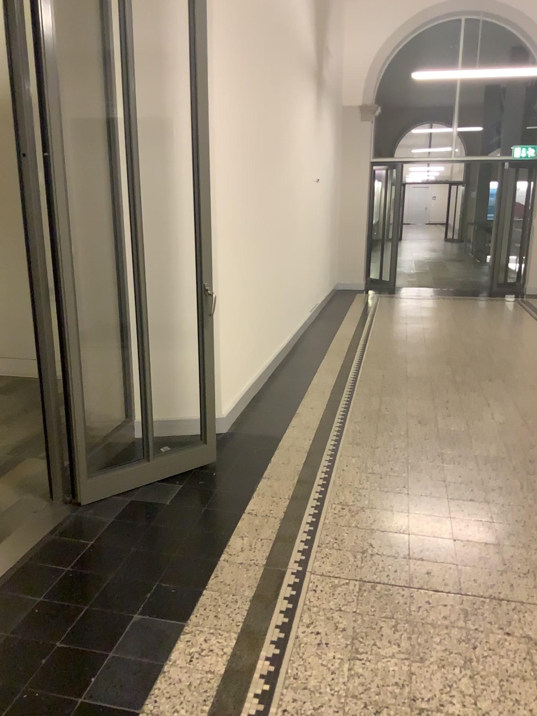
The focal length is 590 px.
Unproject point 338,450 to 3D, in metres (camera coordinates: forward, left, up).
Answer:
(3.71, -0.44, -0.63)

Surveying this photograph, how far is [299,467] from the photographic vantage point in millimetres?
3471

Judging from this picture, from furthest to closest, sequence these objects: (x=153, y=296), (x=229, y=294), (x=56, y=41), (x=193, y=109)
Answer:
(x=229, y=294) > (x=153, y=296) > (x=193, y=109) > (x=56, y=41)

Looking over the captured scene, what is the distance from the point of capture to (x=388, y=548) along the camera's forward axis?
8.69 ft

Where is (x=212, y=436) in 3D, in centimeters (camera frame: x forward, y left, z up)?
(347, 32, -50)

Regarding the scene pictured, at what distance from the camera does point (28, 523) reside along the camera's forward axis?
282 cm

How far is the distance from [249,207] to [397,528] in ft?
8.40

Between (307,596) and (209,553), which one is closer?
(307,596)

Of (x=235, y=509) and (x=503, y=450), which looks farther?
(x=503, y=450)

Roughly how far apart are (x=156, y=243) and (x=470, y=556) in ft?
7.93

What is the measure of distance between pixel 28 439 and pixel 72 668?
210cm

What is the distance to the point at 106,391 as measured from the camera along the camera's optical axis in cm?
379

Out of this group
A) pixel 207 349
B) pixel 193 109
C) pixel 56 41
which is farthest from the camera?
pixel 207 349

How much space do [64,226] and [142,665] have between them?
1830mm

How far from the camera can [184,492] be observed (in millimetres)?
3143

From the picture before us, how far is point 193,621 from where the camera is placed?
7.13 ft

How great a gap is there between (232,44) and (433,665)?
3.65 m

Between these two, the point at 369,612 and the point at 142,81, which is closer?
the point at 369,612

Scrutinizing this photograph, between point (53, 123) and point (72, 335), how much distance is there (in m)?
0.94

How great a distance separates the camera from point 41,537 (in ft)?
8.83

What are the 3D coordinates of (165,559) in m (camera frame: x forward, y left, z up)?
(2.55, 0.44, -0.90)

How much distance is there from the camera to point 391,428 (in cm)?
406

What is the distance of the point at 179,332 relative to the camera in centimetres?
371
